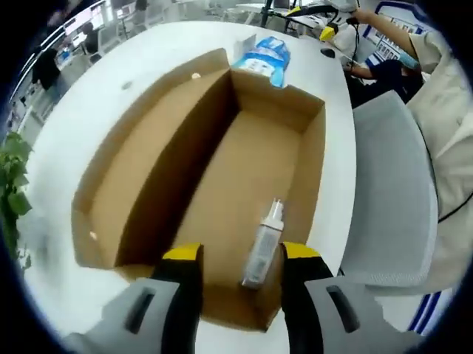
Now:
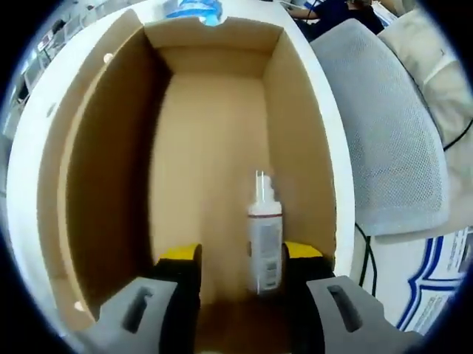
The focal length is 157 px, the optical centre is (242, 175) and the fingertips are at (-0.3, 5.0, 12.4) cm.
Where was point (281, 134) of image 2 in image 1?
[300, 179]
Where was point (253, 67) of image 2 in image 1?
[299, 124]
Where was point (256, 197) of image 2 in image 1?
[268, 213]
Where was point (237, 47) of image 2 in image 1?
[291, 107]
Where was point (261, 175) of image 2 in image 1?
[277, 201]
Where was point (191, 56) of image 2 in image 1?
[257, 102]
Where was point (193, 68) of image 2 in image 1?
[256, 111]
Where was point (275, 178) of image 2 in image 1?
[285, 206]
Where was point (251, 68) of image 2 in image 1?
[297, 124]
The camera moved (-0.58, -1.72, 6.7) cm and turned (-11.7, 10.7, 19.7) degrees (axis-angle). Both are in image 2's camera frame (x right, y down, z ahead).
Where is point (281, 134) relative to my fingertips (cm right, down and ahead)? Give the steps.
In image 1: (300, 179)
Lens distortion: small
Corrected for the turn = (300, 179) rotated by (11.7, -10.7, -19.7) degrees = (263, 133)
Shift in x = 263 − 281 = -18 px
Pixels from centre = 263 − 242 = 21 px
Depth = (focal length × move right − pixels from centre × move ahead) ÷ shift = (157 × (-0.58) − 21 × 6.7) ÷ (-18) = (-91.06 − 140.7) ÷ (-18) = -231.76 ÷ (-18) = 12.9 cm
Right of the camera ≈ 3.4 cm
Down from the camera ≈ -3.6 cm
Offset = (right, down, depth) − fingertips = (3.4, -3.6, 12.9) − (-0.3, 5.0, 12.4) = (3.7, -8.6, 0.5) cm
Between the fingers? no
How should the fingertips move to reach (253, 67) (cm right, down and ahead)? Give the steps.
In image 1: (299, 124)
Lens distortion: too large to triangulate
Depth by eye ≈ 16.9 cm
Right of the camera ≈ 1.5 cm
Down from the camera ≈ -14.3 cm
Offset = (right, down, depth) − fingertips = (1.5, -14.3, 16.9) − (-0.3, 5.0, 12.4) = (1.8, -19.3, 4.5) cm
Between the fingers? no
